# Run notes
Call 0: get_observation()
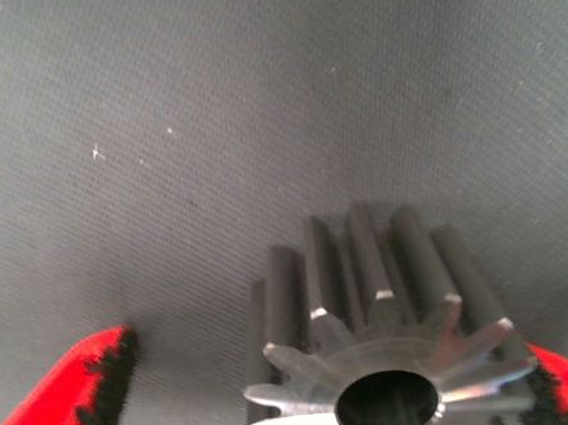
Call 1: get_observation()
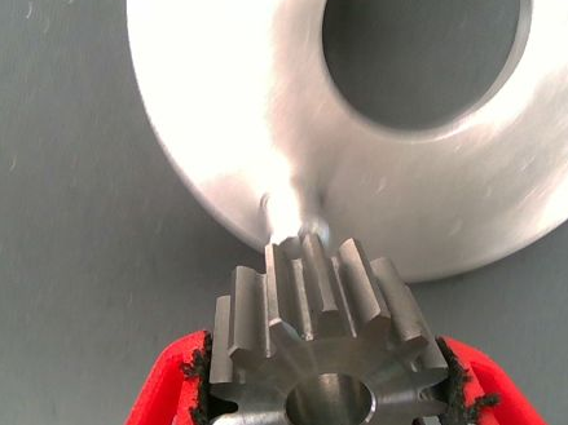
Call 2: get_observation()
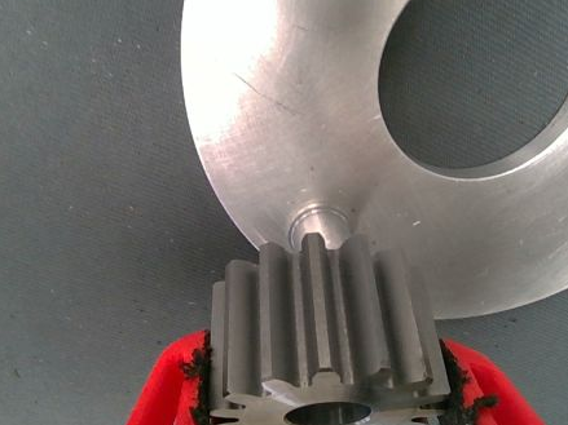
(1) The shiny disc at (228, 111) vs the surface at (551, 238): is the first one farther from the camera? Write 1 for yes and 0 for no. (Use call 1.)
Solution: 0
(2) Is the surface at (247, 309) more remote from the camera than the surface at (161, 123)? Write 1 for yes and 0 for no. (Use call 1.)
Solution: 0
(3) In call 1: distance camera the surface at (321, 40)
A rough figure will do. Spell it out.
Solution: Twelve centimetres
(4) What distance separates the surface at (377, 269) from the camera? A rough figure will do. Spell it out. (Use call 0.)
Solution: Seven centimetres
